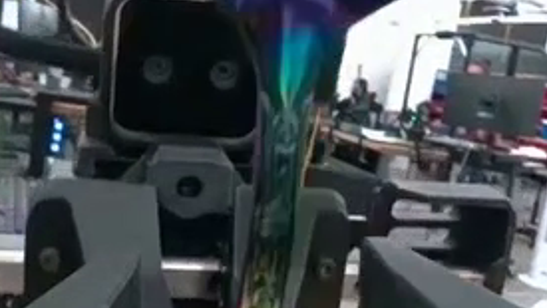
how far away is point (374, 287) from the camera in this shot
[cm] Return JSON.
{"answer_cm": 10.2}
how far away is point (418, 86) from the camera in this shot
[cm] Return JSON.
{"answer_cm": 571.6}
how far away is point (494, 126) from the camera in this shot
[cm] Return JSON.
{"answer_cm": 498.0}
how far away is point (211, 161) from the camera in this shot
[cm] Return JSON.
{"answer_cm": 17.7}
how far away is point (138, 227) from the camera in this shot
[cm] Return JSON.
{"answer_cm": 14.5}
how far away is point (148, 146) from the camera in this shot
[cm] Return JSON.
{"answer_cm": 18.7}
